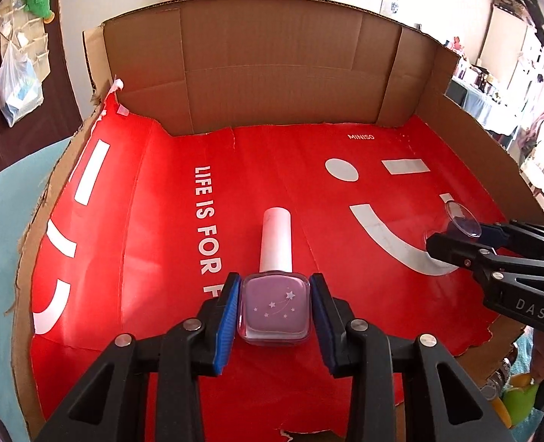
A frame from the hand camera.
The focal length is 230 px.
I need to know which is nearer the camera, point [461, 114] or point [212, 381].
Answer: Point [212, 381].
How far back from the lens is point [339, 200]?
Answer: 0.175 meters.
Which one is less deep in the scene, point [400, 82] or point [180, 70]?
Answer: Point [180, 70].
